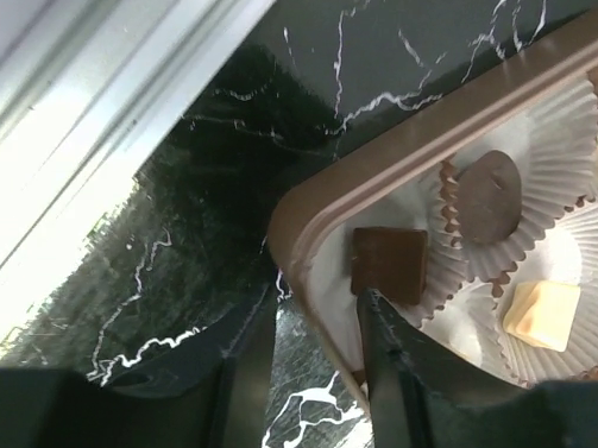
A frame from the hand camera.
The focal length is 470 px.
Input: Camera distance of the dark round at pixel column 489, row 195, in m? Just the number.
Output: 0.166
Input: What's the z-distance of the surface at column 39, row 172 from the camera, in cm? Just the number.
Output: 16.1
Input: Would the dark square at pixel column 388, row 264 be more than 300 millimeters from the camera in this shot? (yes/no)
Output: No
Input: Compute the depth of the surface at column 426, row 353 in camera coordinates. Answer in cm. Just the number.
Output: 9.0
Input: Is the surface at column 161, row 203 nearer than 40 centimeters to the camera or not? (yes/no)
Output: Yes
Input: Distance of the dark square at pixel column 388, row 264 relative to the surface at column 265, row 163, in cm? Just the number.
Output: 5.8
